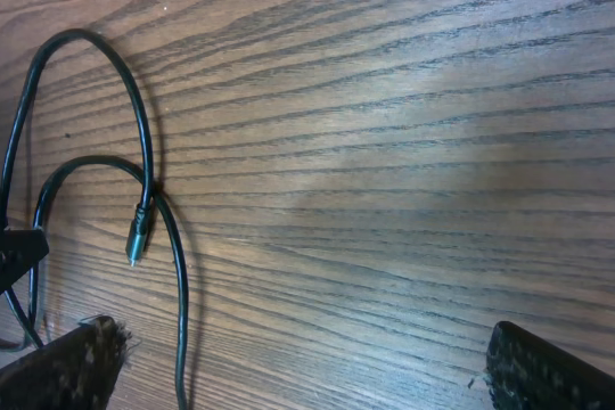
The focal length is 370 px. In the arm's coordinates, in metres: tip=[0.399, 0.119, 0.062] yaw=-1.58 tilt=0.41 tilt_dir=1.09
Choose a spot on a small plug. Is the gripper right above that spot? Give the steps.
Small plug: pixel (140, 222)
Spot straight below the gripper: (371, 247)
Gap right in the picture: about -0.125 m
Gap up in the picture: about -0.002 m
Picture right, in the arm's axes = (cos(yaw), sin(yaw)) = (cos(-1.58), sin(-1.58)) = (-0.009, -1.000)
Picture up, in the arm's axes = (-sin(yaw), cos(yaw)) = (1.000, -0.009)
Move = gap right * picture right + gap up * picture up = -0.125 * (-0.009, -1.000) + (-0.002) * (1.000, -0.009) = (-0.001, 0.125) m
Target = tip + move = (0.399, 0.119) + (-0.001, 0.125) = (0.398, 0.244) m
Distance to move = sqrt((-0.001)^2 + 0.125^2) = 0.125 m
Lined up (within 0.02 m)? 0.125 >= 0.02, so no
